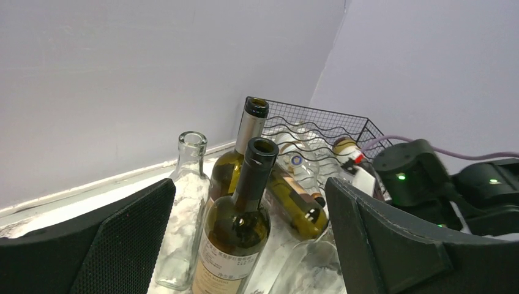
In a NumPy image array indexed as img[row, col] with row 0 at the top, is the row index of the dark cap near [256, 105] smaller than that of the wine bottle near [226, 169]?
Yes
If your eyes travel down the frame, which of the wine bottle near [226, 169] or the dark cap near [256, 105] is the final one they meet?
The wine bottle
